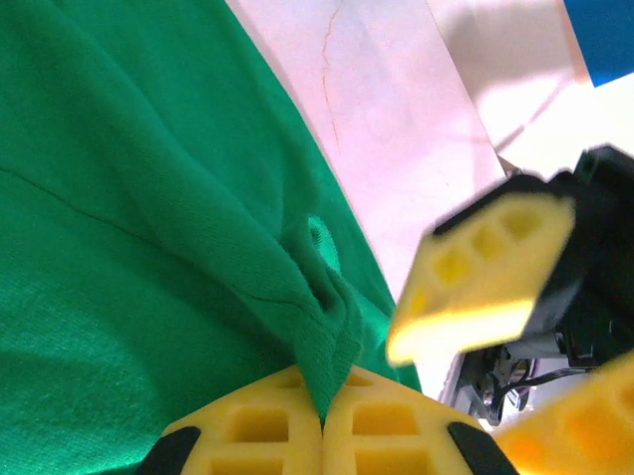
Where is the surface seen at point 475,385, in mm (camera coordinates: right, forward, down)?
(152, 372, 142)

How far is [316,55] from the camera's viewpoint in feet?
1.015

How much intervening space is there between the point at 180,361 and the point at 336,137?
0.217 metres

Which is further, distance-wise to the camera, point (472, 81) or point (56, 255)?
point (472, 81)

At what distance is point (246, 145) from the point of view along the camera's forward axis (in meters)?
0.216

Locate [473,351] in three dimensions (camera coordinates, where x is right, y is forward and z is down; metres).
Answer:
(0.152, 0.381, 0.111)

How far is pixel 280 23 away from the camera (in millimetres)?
286

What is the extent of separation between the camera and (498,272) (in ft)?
0.365

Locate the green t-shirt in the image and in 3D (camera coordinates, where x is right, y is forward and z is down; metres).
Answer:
(148, 248), at (-0.061, 0.142, 0.004)

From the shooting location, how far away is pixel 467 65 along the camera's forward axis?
0.582 m

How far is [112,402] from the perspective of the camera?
120mm

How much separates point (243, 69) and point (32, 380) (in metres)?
0.184

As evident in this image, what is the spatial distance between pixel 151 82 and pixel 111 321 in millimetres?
111

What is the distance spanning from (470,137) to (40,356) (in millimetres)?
508

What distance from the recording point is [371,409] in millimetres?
71

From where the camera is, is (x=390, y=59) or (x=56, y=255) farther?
(x=390, y=59)

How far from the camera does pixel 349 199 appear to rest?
29.9 centimetres

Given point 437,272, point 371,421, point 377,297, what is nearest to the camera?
point 371,421
